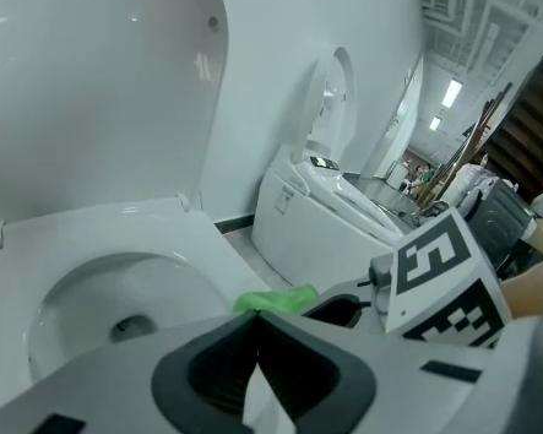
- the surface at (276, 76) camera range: 23 inches
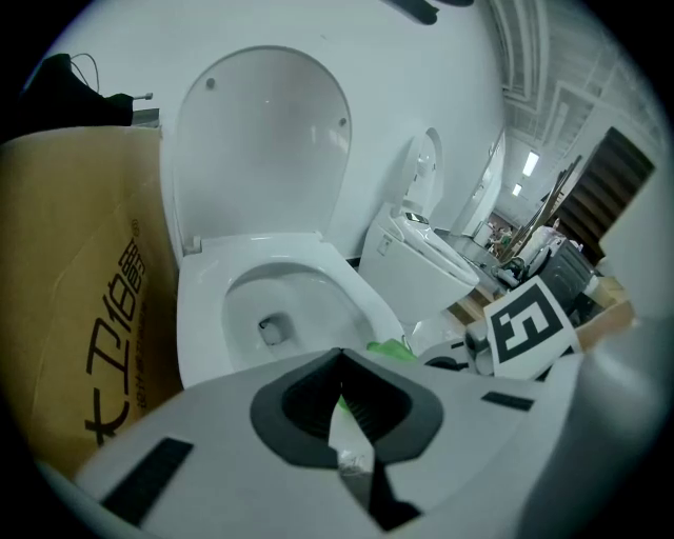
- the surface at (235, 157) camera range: 9 inches
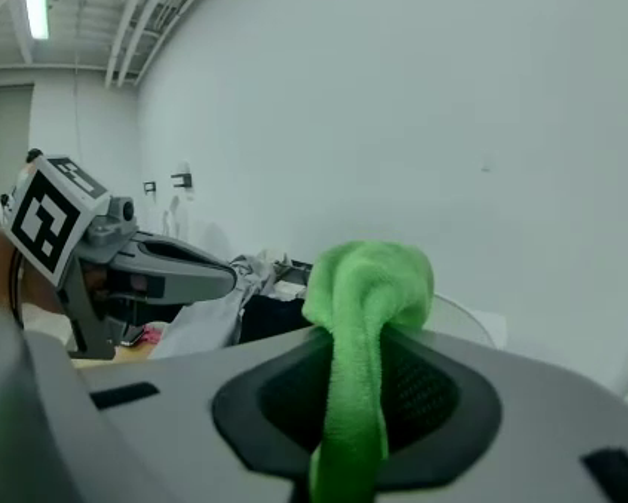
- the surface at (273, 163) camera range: 35 inches
